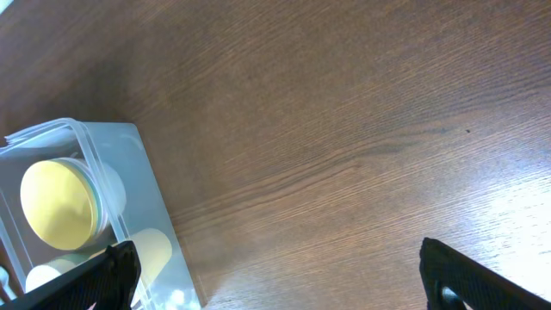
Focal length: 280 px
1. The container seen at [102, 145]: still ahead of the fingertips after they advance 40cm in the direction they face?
nope
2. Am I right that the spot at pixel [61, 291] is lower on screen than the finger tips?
yep
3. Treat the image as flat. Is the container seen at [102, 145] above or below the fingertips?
above
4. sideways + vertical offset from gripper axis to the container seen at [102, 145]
19.4cm to the left, 5.0cm down
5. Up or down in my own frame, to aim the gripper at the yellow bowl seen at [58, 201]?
down
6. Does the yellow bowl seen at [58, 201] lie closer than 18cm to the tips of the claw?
nope
